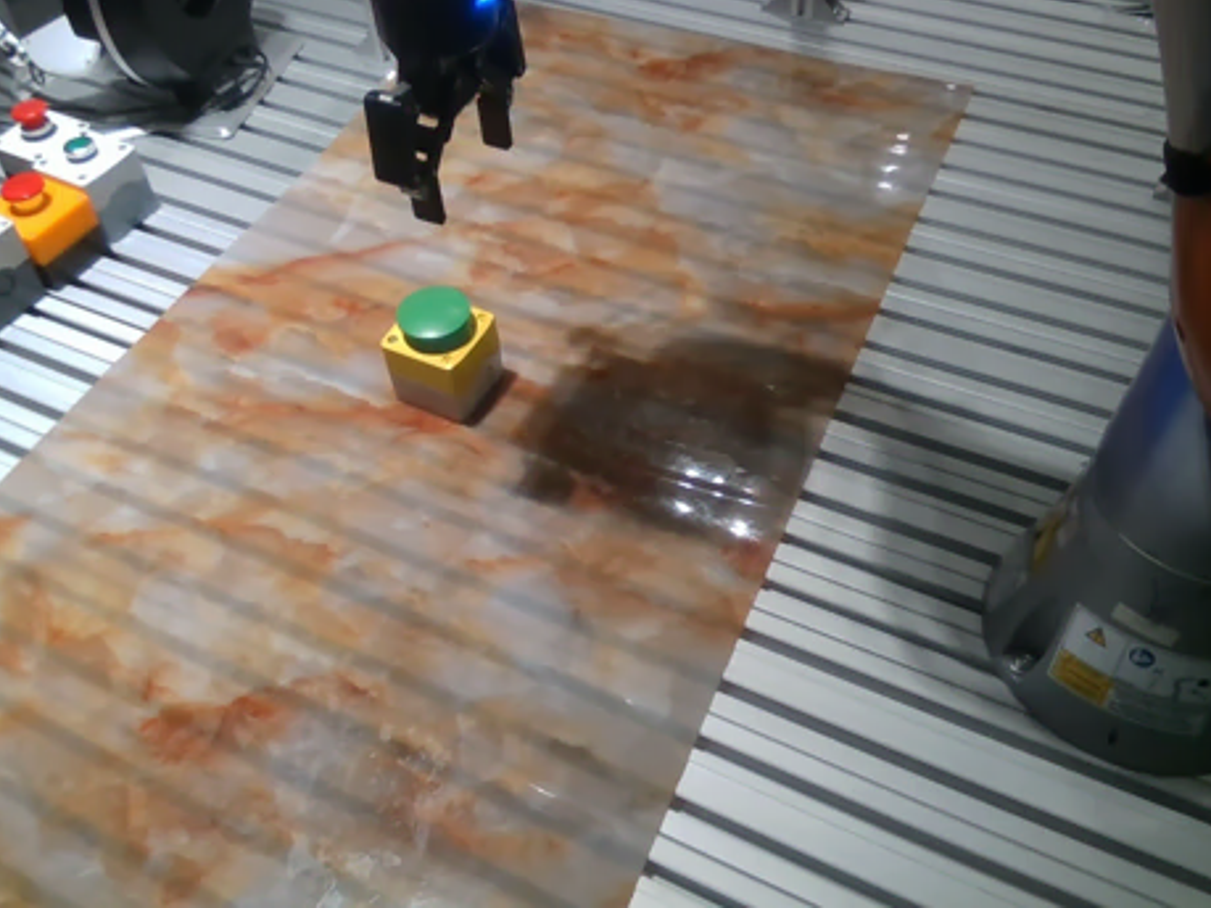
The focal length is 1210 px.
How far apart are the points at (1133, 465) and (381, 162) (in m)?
0.470
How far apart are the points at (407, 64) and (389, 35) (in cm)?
1.9
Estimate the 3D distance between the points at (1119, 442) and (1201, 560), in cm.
8.1
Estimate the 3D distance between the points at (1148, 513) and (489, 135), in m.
0.489
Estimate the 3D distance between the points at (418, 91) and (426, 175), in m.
0.053
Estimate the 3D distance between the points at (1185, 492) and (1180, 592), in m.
0.053
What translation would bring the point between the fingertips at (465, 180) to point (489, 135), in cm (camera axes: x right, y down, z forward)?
1.4, -3.6, 2.1
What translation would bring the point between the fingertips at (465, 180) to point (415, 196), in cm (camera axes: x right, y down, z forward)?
-2.5, 2.1, -5.2
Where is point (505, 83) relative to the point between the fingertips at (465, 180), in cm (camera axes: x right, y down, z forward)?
2.9, -6.1, -1.9
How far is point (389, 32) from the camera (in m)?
0.708
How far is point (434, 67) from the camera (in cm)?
72.4
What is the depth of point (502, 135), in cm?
83.6
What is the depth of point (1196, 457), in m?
0.646
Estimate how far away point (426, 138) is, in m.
0.748
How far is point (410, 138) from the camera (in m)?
0.722
